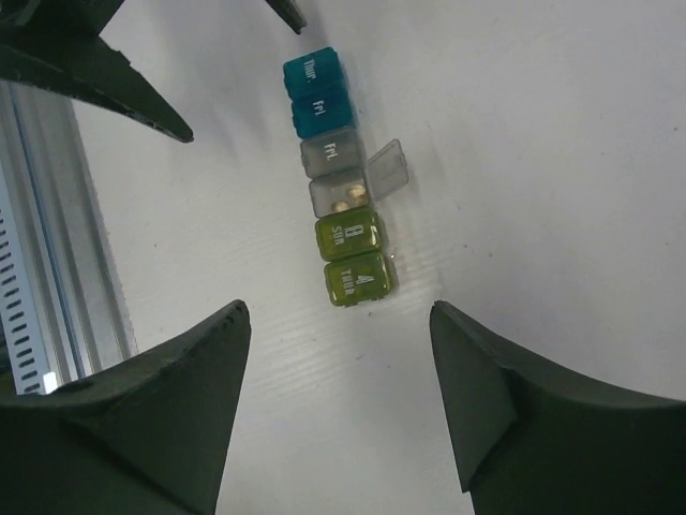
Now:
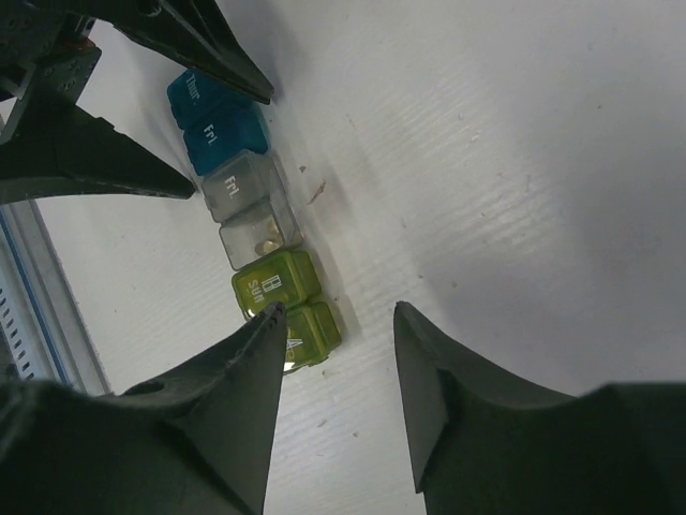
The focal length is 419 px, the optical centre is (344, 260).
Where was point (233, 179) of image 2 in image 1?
[333, 146]
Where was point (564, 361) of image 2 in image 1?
[561, 314]
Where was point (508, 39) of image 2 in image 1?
[552, 98]
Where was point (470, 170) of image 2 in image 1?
[514, 177]
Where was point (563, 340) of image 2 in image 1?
[562, 300]
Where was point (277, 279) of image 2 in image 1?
[359, 228]
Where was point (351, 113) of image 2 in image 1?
[430, 120]
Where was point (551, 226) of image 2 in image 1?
[563, 223]
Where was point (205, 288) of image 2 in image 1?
[265, 234]
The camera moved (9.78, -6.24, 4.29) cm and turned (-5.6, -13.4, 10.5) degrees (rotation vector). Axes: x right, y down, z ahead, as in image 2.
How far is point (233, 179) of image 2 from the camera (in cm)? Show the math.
In image 1: (333, 146)
Lens distortion: small
With the camera's turn undone = (333, 146) rotated by (5.6, 13.4, -10.5) degrees = (407, 93)
Disparity in x = 407 − 233 = 174 px
Pixels from centre = 407 − 344 = 63 px
Depth = (focal length × move right − pixels from centre × move ahead) / disparity = (419 × 9.78 − 63 × 4.29) / 174 = (4097.82 − 270.27) / 174 = 3827.55 / 174 = 22.0 cm
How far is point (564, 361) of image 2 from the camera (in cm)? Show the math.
In image 1: (561, 314)
Lens distortion: small
With the camera's turn undone = (561, 314) rotated by (5.6, 13.4, -10.5) degrees = (708, 221)
Disparity in x = 708 − 564 = 144 px
Pixels from centre = 708 − 344 = 364 px
Depth = (focal length × move right − pixels from centre × move ahead) / disparity = (419 × 9.78 − 364 × 4.29) / 144 = (4097.82 − 1561.56) / 144 = 2536.26 / 144 = 17.6 cm
